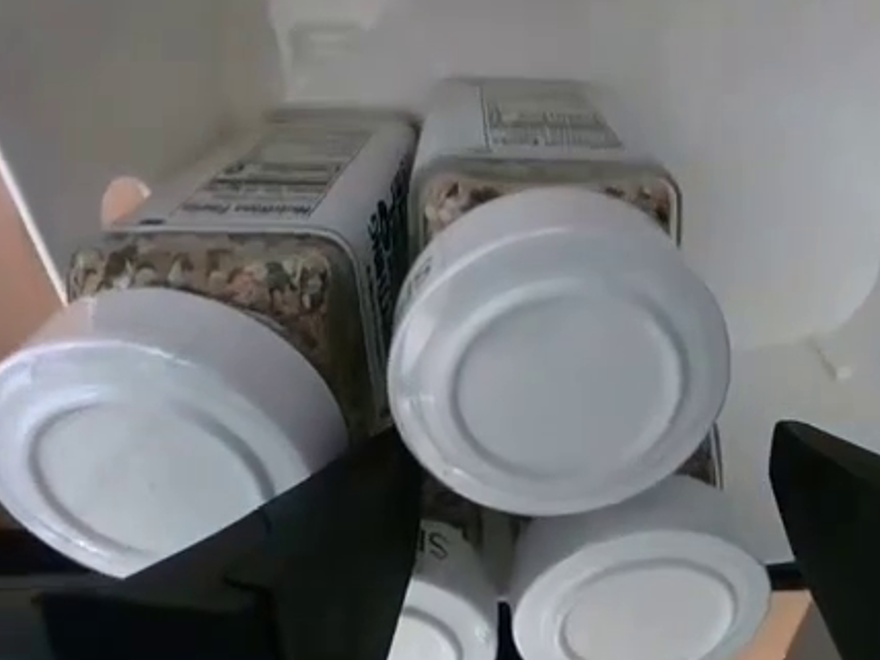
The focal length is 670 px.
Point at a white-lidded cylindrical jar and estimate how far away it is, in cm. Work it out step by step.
Position in the image: (640, 587)
Edges: (514, 641), (742, 547)
Size in the image = √((742 − 514)² + (641 − 547)²) = 247 px
Actual size ≈ 4.0 cm
Depth = focal length × actual size ÷ size in the image = 670 × 4.0 ÷ 247 = 10.9 cm
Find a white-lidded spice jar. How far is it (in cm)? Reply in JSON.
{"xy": [558, 367], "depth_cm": 8.4}
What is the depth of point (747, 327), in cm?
21.5
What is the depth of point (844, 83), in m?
0.178
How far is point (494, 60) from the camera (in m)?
0.168
